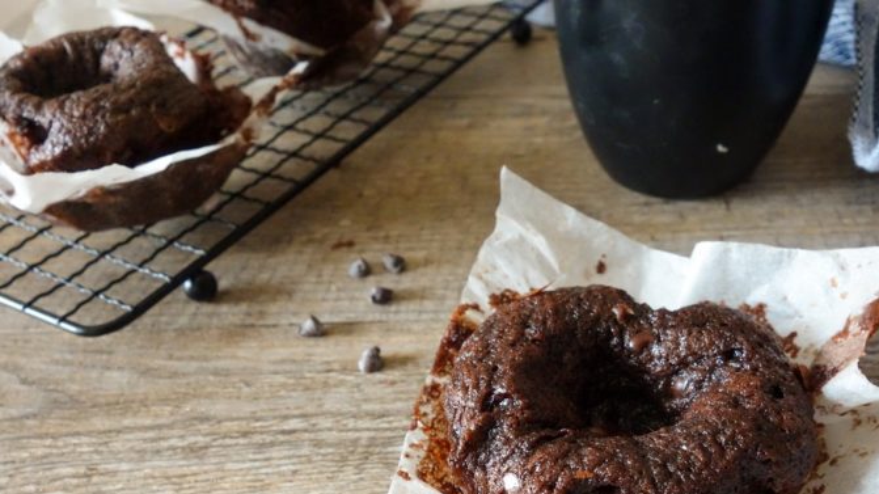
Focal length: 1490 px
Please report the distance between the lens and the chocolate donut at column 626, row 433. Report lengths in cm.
Approximately 32.7 cm.
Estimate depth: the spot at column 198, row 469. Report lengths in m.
Around 0.350 m.
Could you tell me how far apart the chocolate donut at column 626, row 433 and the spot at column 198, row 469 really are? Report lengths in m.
0.102 m or so.
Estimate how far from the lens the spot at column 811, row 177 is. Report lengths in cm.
44.1 cm.
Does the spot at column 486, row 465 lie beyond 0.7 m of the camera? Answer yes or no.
No
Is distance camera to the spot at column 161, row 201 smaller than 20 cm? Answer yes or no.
No
